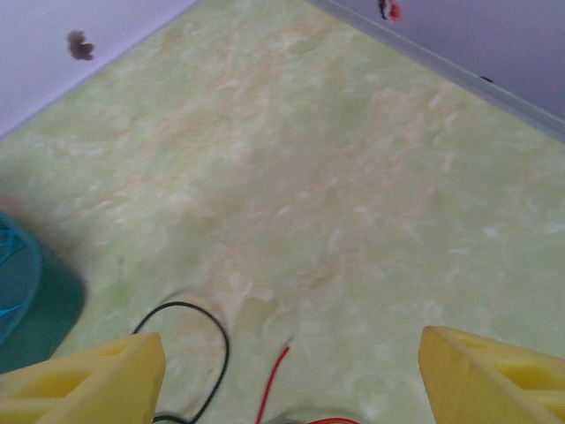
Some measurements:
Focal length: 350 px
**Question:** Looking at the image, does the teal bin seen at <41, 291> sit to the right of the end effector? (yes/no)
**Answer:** No

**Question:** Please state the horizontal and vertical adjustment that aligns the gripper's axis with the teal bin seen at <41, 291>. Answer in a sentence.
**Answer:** Aligning the claw with the teal bin seen at <41, 291> in the gripper's own frame takes 188 mm to the left and 92 mm down.

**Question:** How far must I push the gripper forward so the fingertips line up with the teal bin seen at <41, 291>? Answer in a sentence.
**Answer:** The axial distance from the jaws to the teal bin seen at <41, 291> is 142 mm.

